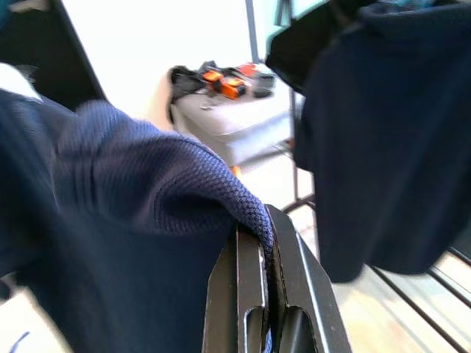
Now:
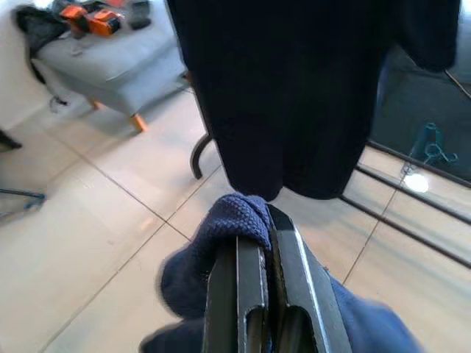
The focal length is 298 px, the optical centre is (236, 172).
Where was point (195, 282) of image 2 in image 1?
on the gripper
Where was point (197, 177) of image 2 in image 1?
hidden
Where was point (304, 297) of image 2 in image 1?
on the gripper
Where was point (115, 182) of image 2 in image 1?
hidden
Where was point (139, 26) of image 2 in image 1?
[260, 96]
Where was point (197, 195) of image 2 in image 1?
hidden
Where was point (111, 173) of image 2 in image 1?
hidden
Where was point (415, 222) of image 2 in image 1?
out of view
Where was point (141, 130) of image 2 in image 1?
hidden
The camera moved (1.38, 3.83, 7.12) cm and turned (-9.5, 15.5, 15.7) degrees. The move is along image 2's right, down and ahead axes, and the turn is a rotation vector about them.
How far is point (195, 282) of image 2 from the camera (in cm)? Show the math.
In image 1: it moves with the camera, so can't triangulate
Estimated depth ≈ 9.9 cm
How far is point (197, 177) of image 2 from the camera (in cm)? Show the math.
In image 1: hidden, so can't triangulate
Estimated depth ≈ 104.1 cm
